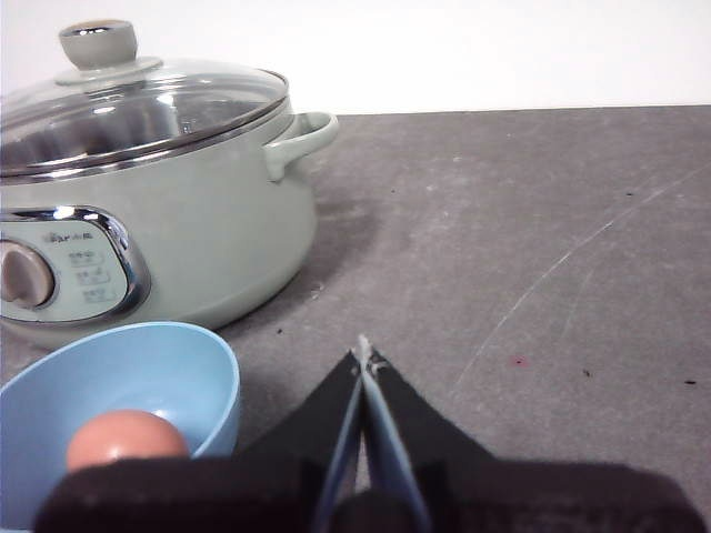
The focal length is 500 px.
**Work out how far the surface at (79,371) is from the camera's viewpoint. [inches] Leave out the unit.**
10.5

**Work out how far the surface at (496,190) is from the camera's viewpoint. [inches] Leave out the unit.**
20.1

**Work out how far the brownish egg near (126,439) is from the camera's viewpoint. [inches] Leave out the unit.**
9.1

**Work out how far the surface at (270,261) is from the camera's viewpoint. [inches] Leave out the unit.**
13.4

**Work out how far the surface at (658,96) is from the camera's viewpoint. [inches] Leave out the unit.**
26.7

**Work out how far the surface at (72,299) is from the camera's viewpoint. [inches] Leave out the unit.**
11.2

